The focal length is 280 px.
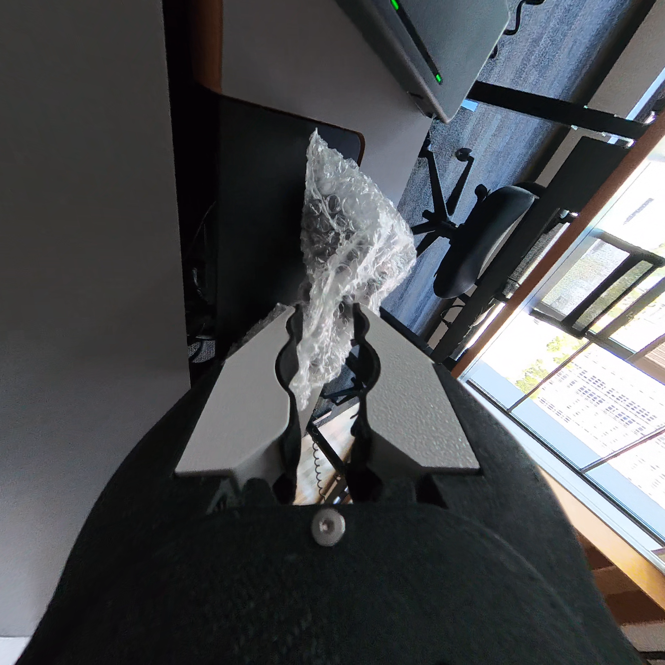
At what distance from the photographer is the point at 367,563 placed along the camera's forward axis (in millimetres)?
46

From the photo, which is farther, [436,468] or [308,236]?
[308,236]

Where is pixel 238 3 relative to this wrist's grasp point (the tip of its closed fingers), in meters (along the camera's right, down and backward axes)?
(-0.033, -0.107, 0.051)

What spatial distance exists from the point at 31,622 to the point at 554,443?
384.0cm

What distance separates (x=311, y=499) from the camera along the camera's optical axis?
3.536 metres

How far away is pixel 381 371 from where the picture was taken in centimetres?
9.2

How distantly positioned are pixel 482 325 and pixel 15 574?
1149 mm

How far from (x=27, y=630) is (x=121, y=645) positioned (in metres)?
0.476

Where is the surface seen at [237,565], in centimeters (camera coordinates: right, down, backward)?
(-1.6, 3.8, -4.5)

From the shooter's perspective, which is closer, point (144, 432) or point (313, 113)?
point (313, 113)

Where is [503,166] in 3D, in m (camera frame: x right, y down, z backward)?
(1.129, -1.099, -1.843)

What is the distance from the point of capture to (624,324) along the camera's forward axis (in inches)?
89.69

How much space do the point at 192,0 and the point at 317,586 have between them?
0.172 meters

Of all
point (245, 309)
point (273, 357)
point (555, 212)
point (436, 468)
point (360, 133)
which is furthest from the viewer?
point (555, 212)

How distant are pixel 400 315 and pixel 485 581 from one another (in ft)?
8.036

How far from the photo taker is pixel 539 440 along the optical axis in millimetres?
2972

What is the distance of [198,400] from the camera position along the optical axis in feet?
0.265

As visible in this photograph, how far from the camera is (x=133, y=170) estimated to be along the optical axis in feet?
0.369

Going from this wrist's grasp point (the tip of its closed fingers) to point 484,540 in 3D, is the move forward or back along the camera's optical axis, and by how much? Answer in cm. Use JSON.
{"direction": "back", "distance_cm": 10.5}

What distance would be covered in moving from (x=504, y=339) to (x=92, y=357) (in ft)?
11.580

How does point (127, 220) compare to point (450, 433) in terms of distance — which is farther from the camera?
point (127, 220)

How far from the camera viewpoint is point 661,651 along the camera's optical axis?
2097 millimetres

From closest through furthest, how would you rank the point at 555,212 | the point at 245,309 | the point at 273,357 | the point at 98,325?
the point at 273,357
the point at 98,325
the point at 245,309
the point at 555,212

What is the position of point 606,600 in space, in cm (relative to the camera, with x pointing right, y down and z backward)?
(254.0, 248.8, -258.8)

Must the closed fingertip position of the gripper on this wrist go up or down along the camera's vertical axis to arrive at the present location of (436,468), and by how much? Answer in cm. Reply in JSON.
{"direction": "down", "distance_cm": 4.4}

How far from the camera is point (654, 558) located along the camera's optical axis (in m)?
2.308

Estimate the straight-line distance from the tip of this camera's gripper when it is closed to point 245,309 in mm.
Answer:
79
